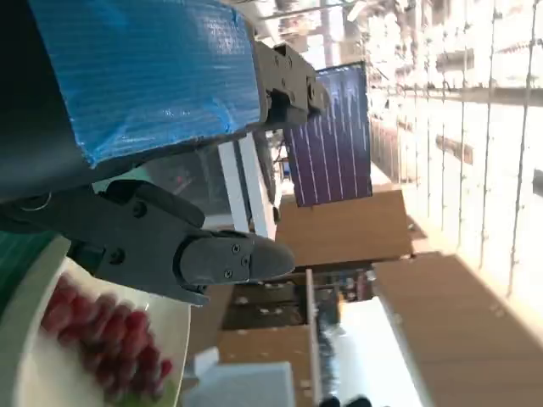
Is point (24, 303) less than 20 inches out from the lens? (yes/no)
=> yes
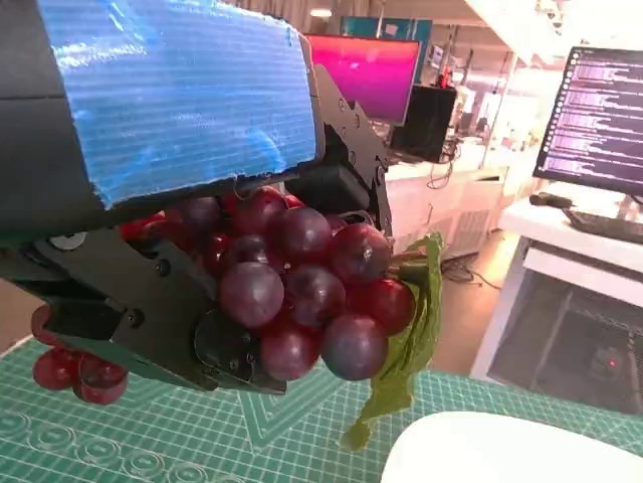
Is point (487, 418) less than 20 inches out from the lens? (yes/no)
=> yes
